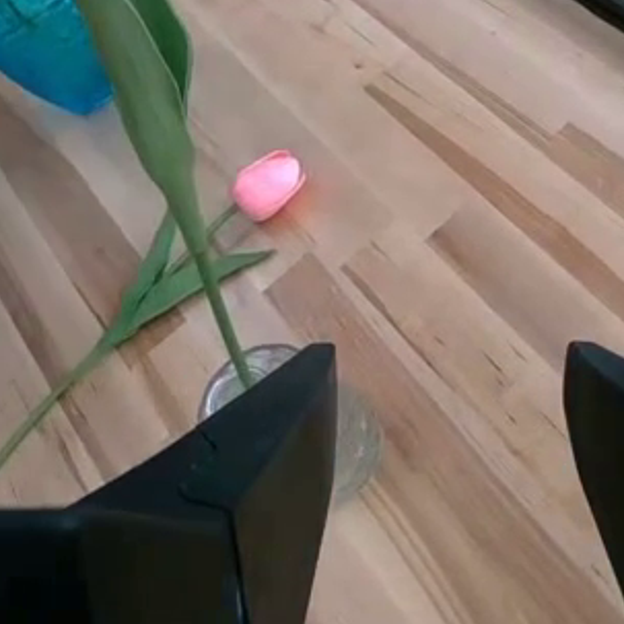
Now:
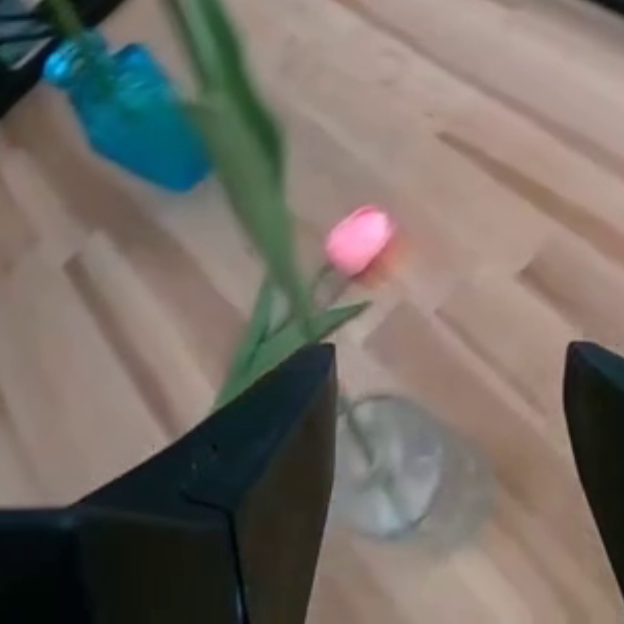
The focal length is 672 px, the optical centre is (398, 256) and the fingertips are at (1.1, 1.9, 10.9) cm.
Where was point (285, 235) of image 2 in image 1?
[185, 167]
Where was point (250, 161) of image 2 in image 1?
[152, 77]
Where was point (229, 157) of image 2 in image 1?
[129, 71]
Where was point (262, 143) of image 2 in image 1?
[166, 55]
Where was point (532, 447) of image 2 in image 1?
[421, 407]
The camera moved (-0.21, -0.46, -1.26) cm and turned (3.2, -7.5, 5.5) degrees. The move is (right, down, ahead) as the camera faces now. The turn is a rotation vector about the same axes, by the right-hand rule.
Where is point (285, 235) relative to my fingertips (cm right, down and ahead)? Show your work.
Match in image 1: (185, 167)
Lens distortion: small, but the shift is too small to rely on once the turn is undone
Depth by eye ≈ 20.0 cm
Right of the camera = (x − centre x) × depth ÷ focal length = (285 − 398) × 20.0 ÷ 672 = -3.4 cm
Down from the camera = (y − centre y) × depth ÷ focal length = (235 − 256) × 20.0 ÷ 672 = -0.6 cm
Offset = (right, down, depth) − fingertips = (-3.4, -0.6, 20.0) − (1.1, 1.9, 10.9) = (-4.5, -2.5, 9.1) cm
Would the fingertips close on that exact spot? no
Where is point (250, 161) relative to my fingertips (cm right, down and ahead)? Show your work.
Match in image 1: (152, 77)
Lens distortion: small, but the shift is too small to rely on once the turn is undone
Depth by eye ≈ 17.6 cm
Right of the camera = (x − centre x) × depth ÷ focal length = (250 − 398) × 17.6 ÷ 672 = -3.9 cm
Down from the camera = (y − centre y) × depth ÷ focal length = (161 − 256) × 17.6 ÷ 672 = -2.5 cm
Offset = (right, down, depth) − fingertips = (-3.9, -2.5, 17.6) − (1.1, 1.9, 10.9) = (-5.0, -4.4, 6.7) cm
Would the fingertips close on that exact spot? no
